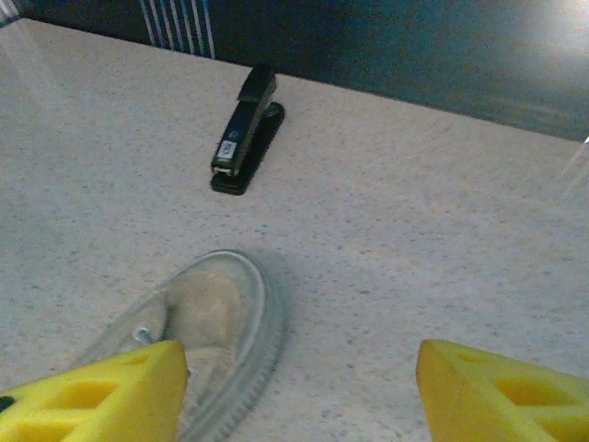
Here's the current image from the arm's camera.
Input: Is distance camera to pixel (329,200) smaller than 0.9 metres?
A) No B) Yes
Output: B
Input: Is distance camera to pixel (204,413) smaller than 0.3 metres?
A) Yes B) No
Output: A
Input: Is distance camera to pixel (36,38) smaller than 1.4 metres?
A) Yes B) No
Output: A
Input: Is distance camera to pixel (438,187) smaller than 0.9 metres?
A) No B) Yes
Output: B
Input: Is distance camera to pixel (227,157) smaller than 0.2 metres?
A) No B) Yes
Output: A
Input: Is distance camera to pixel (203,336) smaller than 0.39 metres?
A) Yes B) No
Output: A
